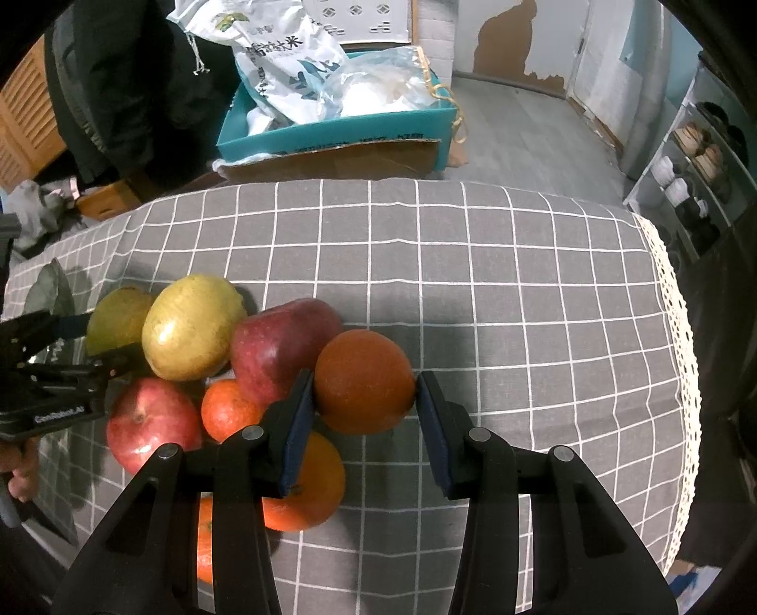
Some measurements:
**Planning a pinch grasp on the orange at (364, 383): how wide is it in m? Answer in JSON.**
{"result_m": 0.038}

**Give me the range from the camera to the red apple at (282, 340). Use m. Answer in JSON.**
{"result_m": 0.141}

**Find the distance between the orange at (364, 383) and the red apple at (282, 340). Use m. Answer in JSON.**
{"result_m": 0.058}

